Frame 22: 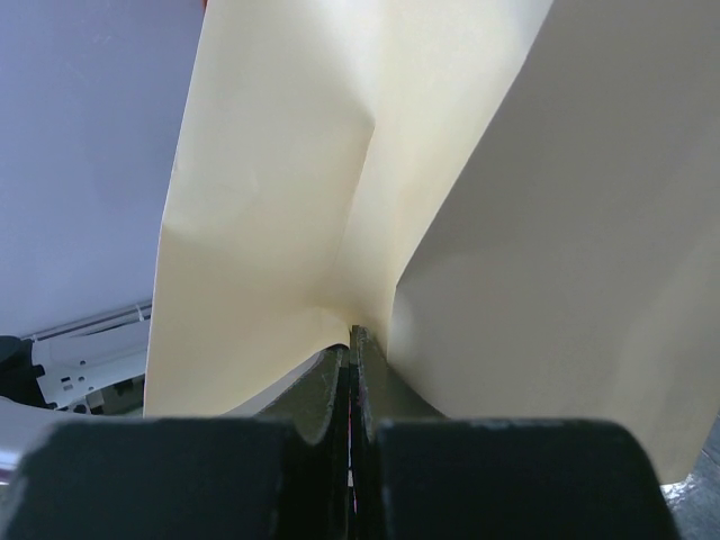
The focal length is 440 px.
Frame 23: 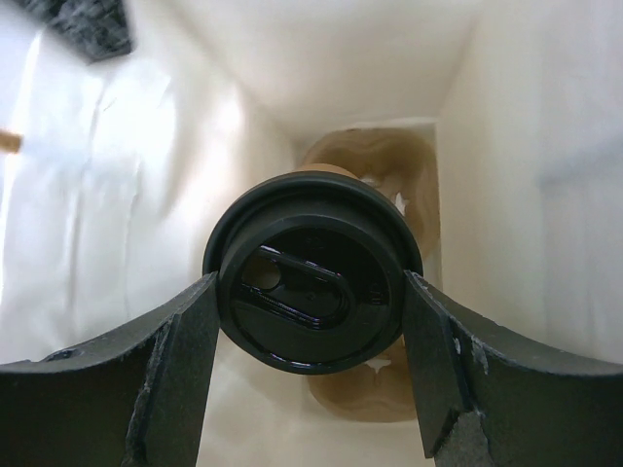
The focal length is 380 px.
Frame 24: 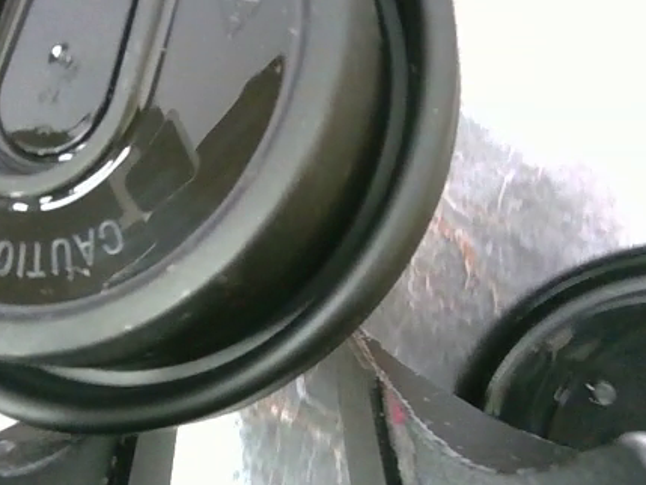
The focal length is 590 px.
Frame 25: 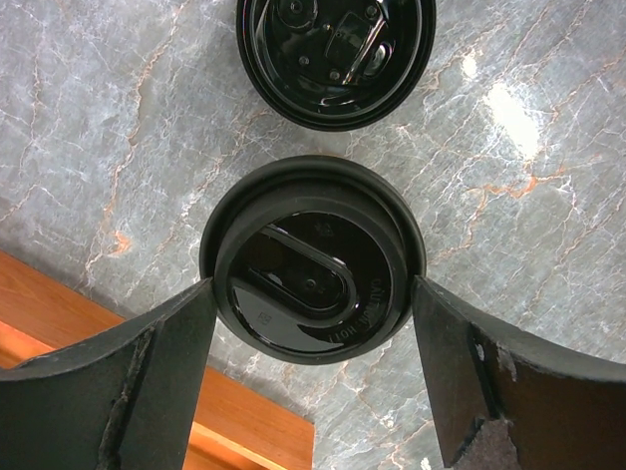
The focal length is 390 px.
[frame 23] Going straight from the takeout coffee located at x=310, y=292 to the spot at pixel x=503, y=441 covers 8.4 centimeters.
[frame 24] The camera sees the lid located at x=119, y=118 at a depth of 6.3 centimeters.
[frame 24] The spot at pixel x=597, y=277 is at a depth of 11.8 centimeters.
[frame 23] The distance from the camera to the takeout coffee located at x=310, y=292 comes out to 14.4 centimeters.
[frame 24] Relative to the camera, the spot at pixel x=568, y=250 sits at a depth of 14.9 centimeters.
